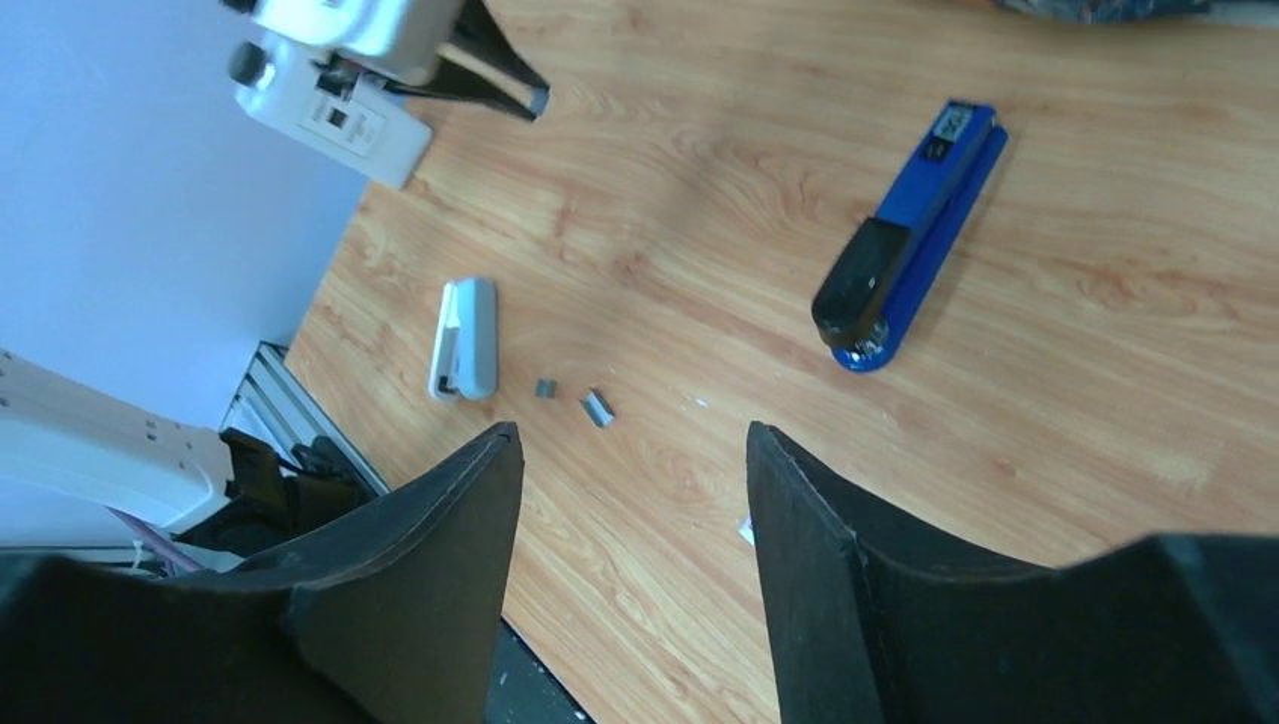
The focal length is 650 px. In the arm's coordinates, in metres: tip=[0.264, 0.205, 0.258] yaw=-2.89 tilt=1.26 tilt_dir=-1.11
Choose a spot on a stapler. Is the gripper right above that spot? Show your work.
Stapler: at (868, 300)
Spot straight below the gripper: (880, 513)
Offset right in the picture ≈ 0.021 m
Offset up in the picture ≈ 0.096 m
Picture right, in the arm's axes = (cos(yaw), sin(yaw)) = (cos(-2.89), sin(-2.89)) = (-0.969, -0.249)
Picture up, in the arm's axes = (-sin(yaw), cos(yaw)) = (0.249, -0.969)
Move = offset right · picture right + offset up · picture up = 0.021 · (-0.969, -0.249) + 0.096 · (0.249, -0.969) = (0.004, -0.098) m
Target = tip + move = (0.264, 0.205) + (0.004, -0.098) = (0.268, 0.107) m
Distance to move = √(0.004² + (-0.098)²) = 0.098 m
Lined up (within 0.02 m)? 0.098 ≥ 0.02, so no
